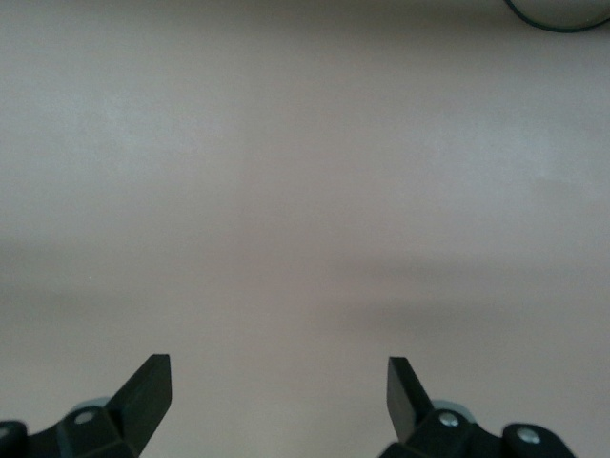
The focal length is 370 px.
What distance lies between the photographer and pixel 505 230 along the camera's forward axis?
1.950 feet

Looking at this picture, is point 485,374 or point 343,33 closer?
point 343,33

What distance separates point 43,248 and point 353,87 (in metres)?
0.527

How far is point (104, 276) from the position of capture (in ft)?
1.852

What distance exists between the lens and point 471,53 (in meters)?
0.556

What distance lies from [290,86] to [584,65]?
1.505 ft

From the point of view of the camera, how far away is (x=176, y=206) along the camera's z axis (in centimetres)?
55.8

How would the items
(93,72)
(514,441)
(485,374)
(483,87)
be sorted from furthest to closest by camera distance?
(485,374)
(483,87)
(93,72)
(514,441)

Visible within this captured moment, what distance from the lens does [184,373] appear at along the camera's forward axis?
1.942 ft

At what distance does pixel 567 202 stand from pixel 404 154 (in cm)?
28.4

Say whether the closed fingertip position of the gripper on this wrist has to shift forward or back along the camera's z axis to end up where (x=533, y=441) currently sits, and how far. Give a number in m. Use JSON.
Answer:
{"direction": "back", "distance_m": 0.072}

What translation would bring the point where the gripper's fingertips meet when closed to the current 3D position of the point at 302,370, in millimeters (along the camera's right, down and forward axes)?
(3, 170, 440)

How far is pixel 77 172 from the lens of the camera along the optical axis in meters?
0.542

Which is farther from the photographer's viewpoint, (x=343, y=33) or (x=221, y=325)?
(x=221, y=325)

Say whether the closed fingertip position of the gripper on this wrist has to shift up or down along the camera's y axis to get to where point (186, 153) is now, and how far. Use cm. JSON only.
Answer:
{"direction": "up", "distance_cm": 17.5}

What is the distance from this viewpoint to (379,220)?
581 mm

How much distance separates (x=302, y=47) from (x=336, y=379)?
1.715ft

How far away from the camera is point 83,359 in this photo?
57.8 cm

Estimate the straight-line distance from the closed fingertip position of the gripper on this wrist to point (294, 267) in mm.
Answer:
418

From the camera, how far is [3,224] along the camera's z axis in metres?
0.544

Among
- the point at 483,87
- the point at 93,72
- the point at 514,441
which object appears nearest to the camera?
the point at 514,441

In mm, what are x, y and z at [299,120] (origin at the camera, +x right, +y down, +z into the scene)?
(-12, -165, 553)

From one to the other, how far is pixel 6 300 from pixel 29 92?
313mm

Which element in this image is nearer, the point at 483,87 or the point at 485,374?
the point at 483,87

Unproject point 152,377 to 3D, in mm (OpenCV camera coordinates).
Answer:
(-55, 52, 131)

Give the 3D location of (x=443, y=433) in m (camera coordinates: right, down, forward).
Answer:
(0.036, 0.054, 0.098)

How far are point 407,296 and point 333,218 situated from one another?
0.176 m
